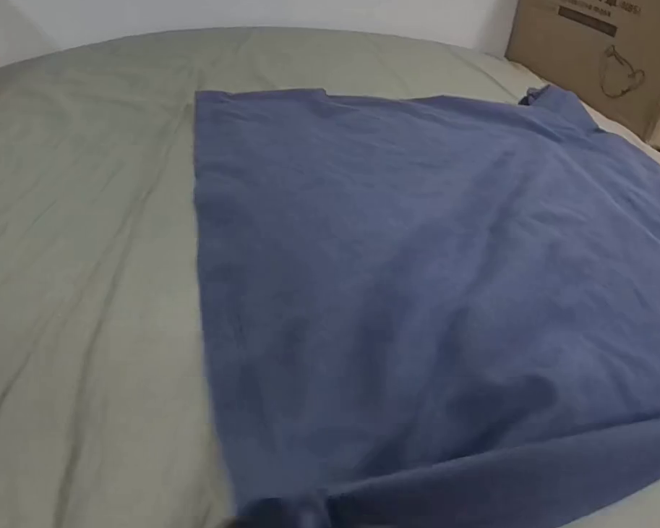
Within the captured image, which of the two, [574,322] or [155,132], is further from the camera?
[155,132]

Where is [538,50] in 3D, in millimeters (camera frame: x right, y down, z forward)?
(609, -650, 1032)

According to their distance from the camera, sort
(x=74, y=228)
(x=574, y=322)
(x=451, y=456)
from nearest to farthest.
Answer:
(x=451, y=456), (x=574, y=322), (x=74, y=228)

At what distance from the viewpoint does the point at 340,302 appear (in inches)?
8.16

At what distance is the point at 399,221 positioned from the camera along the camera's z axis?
272mm

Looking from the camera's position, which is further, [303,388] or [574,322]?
[574,322]

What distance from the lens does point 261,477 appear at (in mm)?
134

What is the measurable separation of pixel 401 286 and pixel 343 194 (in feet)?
0.327

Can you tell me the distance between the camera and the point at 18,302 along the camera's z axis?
18.7 centimetres

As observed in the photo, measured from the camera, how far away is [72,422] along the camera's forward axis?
140mm

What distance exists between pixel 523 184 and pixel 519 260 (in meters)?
0.138

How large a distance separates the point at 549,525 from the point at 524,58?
4.338 ft

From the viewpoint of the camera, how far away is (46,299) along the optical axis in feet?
0.627

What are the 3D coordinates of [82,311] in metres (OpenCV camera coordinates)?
(-0.129, 0.021, 0.188)

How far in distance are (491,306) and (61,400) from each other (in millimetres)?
219

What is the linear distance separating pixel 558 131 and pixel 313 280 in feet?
1.578

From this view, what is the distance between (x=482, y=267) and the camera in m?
0.242

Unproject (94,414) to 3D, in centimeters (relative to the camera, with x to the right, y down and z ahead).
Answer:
(-9.9, 6.0, 14.5)

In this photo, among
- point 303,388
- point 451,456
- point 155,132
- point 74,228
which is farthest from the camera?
point 155,132

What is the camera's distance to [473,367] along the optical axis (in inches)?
7.11

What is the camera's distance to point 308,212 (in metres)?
0.271

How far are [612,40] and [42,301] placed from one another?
3.880ft

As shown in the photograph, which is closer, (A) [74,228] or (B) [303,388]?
(B) [303,388]
